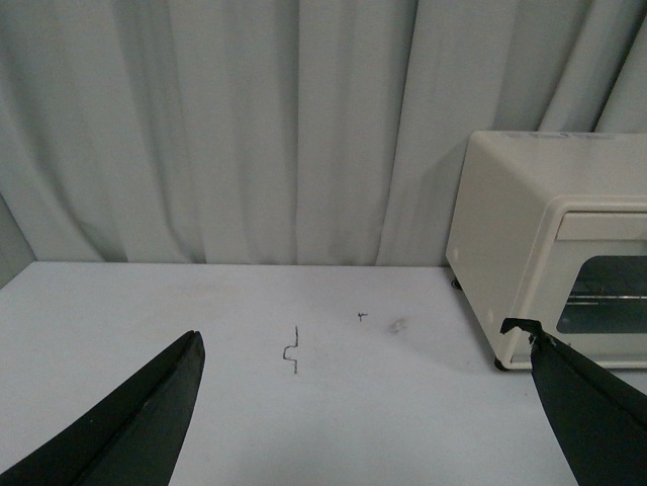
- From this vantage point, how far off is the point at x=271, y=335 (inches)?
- About 18.4 inches.
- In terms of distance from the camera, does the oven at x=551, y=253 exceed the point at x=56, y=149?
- No.
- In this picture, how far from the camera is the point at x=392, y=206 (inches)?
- About 20.6 inches.
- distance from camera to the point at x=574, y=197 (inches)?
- About 11.9 inches.
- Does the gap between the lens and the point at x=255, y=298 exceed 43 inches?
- No.
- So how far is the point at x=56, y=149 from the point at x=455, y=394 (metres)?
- About 0.540 metres.
